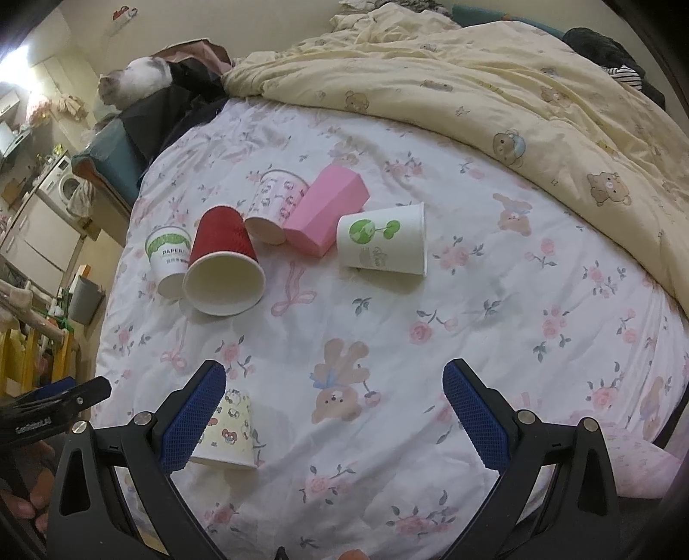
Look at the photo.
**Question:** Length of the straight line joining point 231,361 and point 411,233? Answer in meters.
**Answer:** 0.216 m

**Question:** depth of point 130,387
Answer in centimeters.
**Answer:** 24.9 cm

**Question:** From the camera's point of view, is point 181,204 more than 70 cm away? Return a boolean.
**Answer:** false

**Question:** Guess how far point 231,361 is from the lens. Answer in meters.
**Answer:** 0.256 m

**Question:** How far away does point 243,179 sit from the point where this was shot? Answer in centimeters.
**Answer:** 41.2 cm

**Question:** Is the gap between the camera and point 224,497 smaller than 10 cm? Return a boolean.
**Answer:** false

